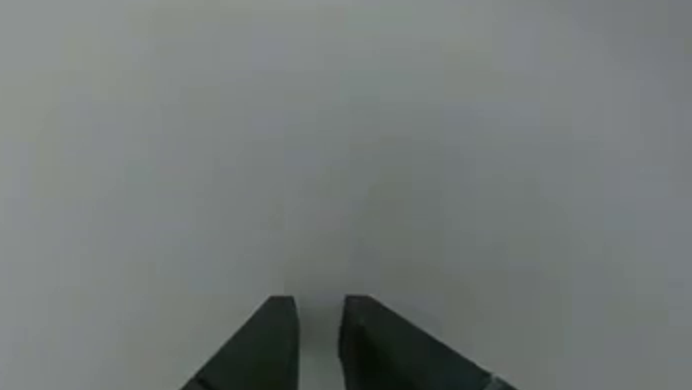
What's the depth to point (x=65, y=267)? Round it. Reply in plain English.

I'd estimate 11 centimeters.

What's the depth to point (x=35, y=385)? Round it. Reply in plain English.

I'd estimate 12 centimeters.

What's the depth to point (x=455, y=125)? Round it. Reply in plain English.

I'd estimate 11 centimeters.

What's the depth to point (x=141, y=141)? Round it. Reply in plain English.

I'd estimate 11 centimeters.

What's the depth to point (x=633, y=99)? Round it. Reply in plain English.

I'd estimate 11 centimeters.

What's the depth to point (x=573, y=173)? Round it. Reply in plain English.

I'd estimate 11 centimeters.

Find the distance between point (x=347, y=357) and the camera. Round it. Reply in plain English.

It's about 10 centimeters away.

